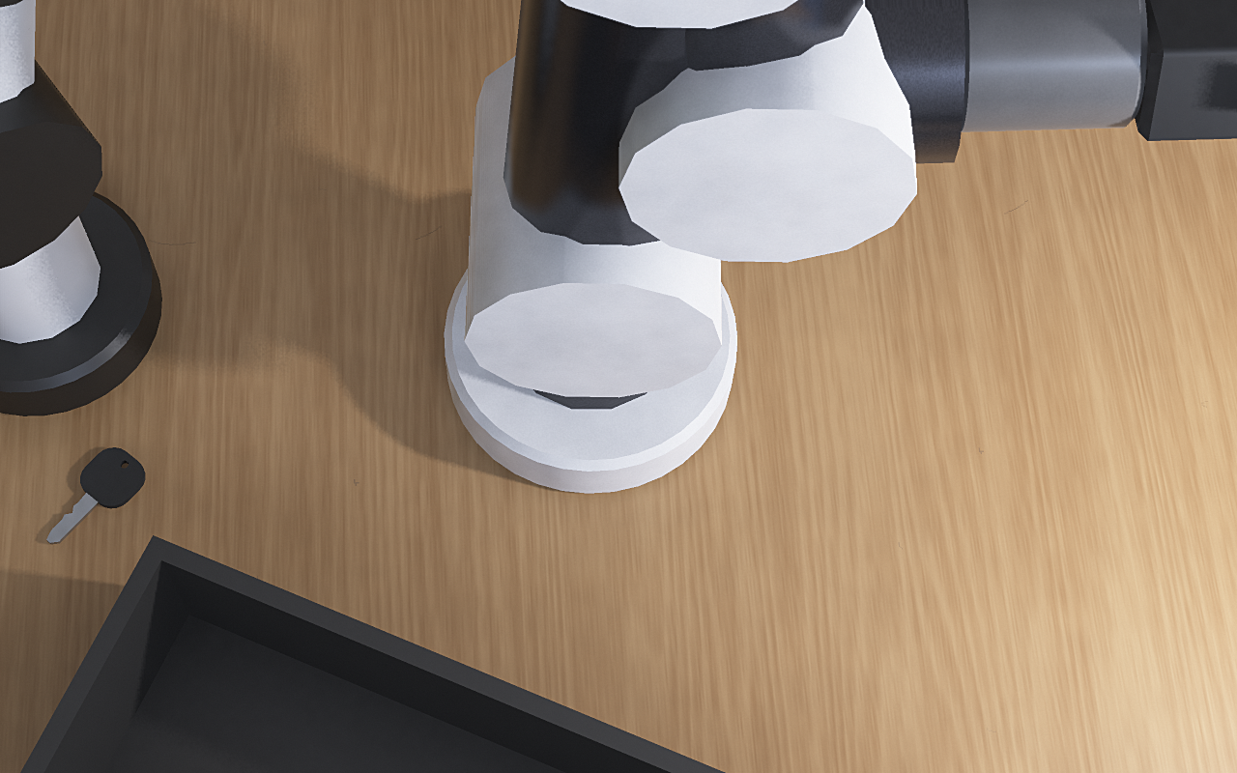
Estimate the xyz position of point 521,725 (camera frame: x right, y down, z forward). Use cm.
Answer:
(-4.2, 14.6, 85.5)

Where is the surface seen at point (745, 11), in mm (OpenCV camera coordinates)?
(40, -119, 626)

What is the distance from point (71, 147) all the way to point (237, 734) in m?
0.275

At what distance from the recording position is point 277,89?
1053 millimetres

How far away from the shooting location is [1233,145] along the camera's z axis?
1.056 meters

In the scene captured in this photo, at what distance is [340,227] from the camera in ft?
3.340

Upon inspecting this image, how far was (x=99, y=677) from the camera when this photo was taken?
838 millimetres

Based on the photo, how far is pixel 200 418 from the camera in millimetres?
969

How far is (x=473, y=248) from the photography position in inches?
33.17

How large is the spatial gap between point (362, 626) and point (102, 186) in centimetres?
31.3

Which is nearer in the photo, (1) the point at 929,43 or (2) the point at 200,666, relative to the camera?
(1) the point at 929,43

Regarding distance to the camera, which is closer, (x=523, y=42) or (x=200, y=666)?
(x=523, y=42)

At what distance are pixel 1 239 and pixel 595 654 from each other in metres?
0.324

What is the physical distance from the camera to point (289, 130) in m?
1.042

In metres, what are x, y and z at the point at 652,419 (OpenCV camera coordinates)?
(0.016, 0.016, 0.938)

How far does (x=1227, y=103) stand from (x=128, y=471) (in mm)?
534

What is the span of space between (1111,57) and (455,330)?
0.365m

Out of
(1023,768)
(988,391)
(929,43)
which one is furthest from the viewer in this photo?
(988,391)

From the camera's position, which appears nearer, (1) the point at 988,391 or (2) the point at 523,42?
(2) the point at 523,42

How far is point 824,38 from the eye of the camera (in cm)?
68.6

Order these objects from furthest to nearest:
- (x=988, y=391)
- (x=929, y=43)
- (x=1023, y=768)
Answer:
(x=988, y=391) > (x=1023, y=768) > (x=929, y=43)

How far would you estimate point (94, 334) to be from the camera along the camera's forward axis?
949 millimetres

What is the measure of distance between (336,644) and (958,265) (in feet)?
1.243
